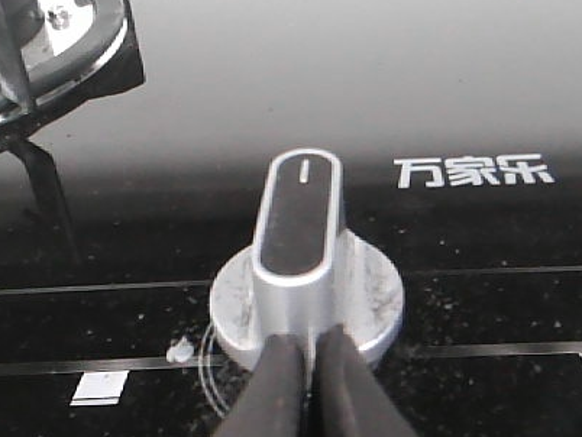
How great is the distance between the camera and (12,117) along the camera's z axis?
27.7 cm

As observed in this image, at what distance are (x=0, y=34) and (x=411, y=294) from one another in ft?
0.572

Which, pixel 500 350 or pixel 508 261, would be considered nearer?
pixel 500 350

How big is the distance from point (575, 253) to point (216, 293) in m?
0.103

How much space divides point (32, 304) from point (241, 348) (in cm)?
7.5

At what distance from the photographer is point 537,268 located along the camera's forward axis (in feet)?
0.640

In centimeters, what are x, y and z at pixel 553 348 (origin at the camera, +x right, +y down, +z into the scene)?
(6.3, 3.1, 17.2)

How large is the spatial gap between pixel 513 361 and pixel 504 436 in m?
0.022

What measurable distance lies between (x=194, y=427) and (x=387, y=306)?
0.050 m

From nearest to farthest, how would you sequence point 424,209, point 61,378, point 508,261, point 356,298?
point 356,298, point 61,378, point 508,261, point 424,209

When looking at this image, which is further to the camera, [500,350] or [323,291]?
[500,350]

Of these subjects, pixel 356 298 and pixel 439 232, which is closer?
pixel 356 298

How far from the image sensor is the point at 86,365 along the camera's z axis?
179 mm

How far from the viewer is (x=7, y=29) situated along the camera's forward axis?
0.255 meters

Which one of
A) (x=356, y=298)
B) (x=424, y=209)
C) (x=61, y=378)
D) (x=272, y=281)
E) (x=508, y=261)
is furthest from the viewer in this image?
(x=424, y=209)

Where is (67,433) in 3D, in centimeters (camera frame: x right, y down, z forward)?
(-5.0, 4.8, 16.4)

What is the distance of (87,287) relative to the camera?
202 mm

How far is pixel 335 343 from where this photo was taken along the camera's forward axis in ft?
0.325

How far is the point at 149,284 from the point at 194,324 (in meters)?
0.022

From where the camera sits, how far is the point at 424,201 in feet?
0.735

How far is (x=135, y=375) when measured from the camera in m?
0.175

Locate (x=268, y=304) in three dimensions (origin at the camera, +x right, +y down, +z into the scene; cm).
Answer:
(-0.4, 1.5, 13.0)

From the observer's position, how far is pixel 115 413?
167 millimetres
